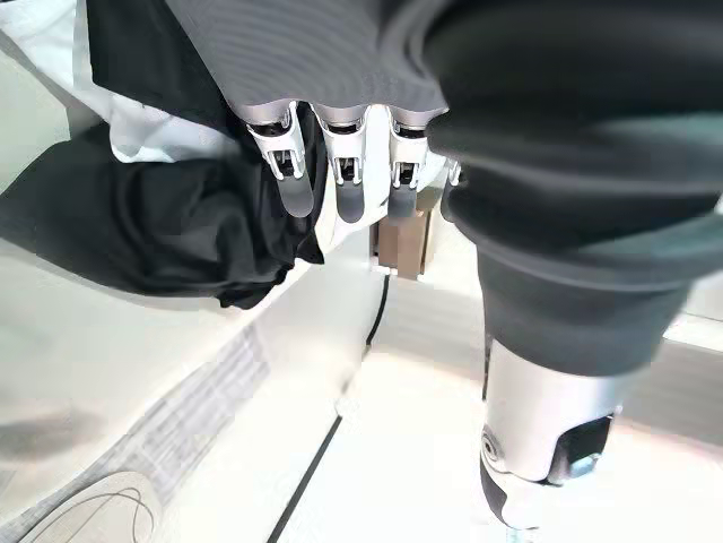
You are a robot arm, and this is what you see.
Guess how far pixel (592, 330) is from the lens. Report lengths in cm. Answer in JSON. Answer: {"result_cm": 7.2}
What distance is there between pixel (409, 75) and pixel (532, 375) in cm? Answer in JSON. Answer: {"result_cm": 7.4}
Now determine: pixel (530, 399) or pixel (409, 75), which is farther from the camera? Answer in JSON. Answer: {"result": "pixel (530, 399)"}
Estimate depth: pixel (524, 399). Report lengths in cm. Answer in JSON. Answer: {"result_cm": 9.9}
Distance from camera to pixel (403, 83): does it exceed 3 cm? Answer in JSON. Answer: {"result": true}
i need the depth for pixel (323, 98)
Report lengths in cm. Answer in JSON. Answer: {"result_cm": 7.9}
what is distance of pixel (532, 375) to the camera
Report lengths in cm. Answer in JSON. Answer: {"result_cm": 8.9}
